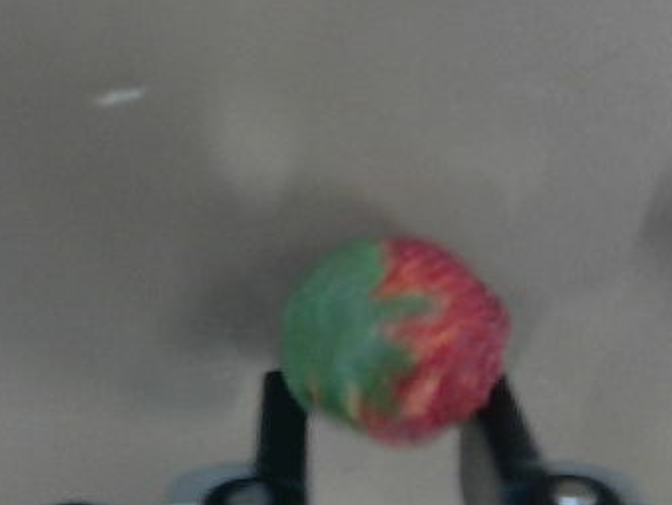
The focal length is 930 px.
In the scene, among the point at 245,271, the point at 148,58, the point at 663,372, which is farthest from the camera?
the point at 663,372

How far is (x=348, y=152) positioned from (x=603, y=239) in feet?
0.15

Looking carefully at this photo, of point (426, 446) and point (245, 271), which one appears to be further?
point (426, 446)

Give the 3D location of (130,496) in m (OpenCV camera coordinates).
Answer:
(-0.037, 0.044, 0.170)

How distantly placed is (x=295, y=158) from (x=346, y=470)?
69 mm

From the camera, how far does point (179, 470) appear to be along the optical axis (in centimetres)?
16.8

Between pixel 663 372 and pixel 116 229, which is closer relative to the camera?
pixel 116 229

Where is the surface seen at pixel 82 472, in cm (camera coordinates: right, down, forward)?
(-4.4, 3.8, 16.4)

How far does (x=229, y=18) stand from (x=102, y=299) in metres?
0.05

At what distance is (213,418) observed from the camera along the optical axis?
16.1cm

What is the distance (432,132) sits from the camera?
133mm

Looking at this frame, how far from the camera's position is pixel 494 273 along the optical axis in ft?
0.50

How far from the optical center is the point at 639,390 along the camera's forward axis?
175 mm

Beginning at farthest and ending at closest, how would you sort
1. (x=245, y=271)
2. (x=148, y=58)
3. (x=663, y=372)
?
1. (x=663, y=372)
2. (x=245, y=271)
3. (x=148, y=58)

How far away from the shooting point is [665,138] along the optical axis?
0.14 metres

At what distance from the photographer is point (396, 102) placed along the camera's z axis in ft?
0.42

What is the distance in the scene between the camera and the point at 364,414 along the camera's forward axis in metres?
0.13

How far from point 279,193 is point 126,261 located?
2.5 centimetres

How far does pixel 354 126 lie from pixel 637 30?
1.62 inches

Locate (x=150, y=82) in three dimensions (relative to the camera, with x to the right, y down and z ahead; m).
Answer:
(-0.024, -0.022, 0.121)

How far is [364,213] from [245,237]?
18 millimetres

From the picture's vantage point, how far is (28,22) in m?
0.11

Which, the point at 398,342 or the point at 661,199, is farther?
the point at 661,199
